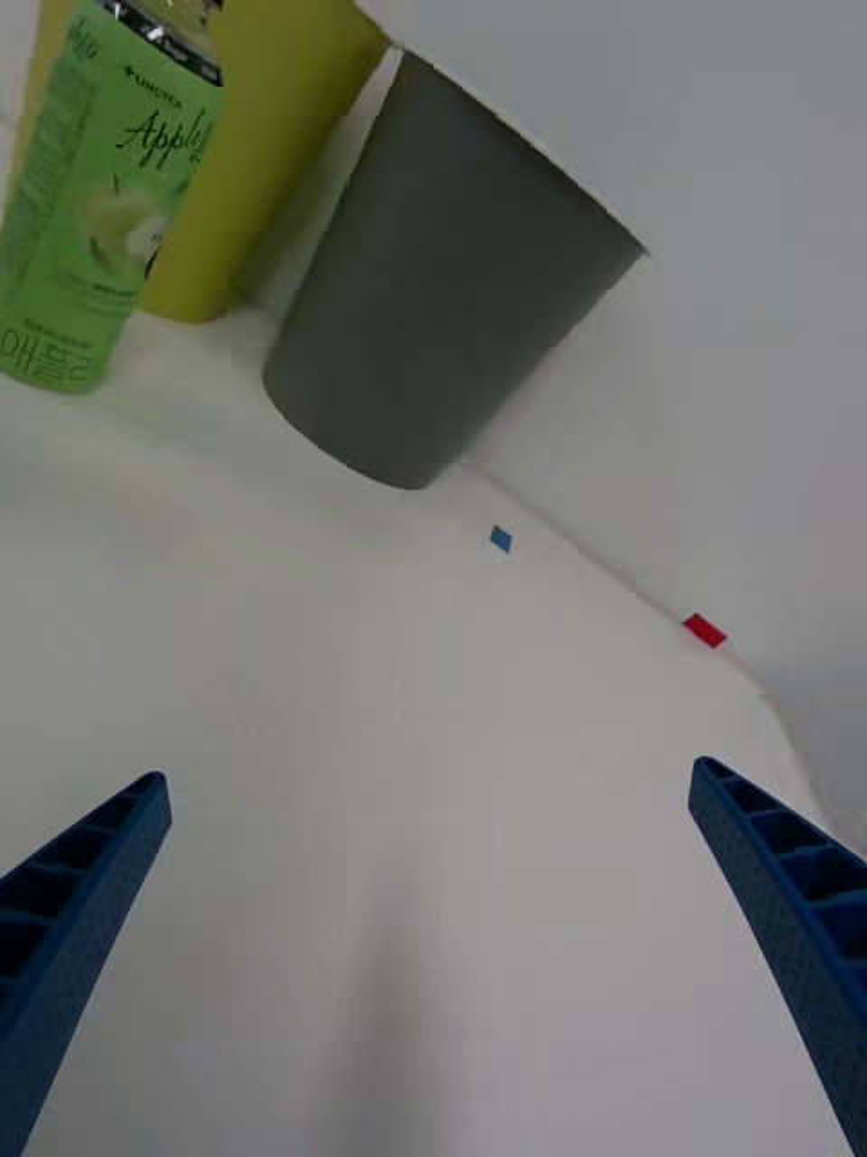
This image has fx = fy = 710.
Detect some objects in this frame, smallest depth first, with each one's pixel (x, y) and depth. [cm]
1. green apple drink bottle: [121, 131], 28.8 cm
2. yellow cup: [293, 69], 41.2 cm
3. gray cup: [454, 255], 41.8 cm

